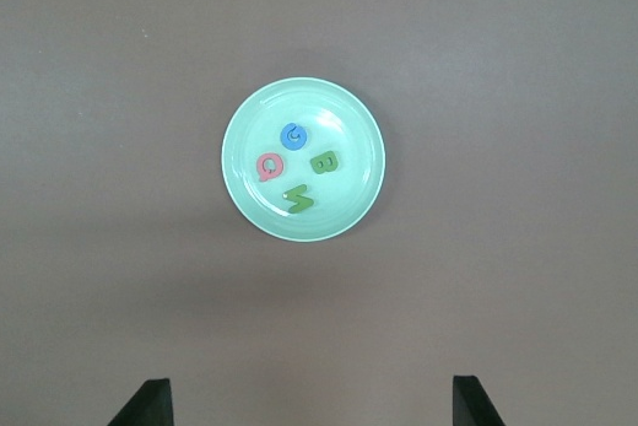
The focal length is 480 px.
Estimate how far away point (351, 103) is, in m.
0.572
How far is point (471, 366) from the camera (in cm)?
63.9
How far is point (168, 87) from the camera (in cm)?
58.9
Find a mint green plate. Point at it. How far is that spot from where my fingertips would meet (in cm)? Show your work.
Where the fingertips would meet: pixel (312, 384), depth ≈ 16.4 cm
Mint green plate: pixel (304, 147), depth ≈ 59.4 cm
Ahead = object depth − fingertip depth = 59.4 − 16.4 = 43.0 cm
Right of the fingertips ≈ -3.8 cm
Down from the fingertips ≈ -14.0 cm
Distance = √(ahead² + right² + down²) = √(43.0² + (-3.8)² + (-14.0)²) = 45.4 cm
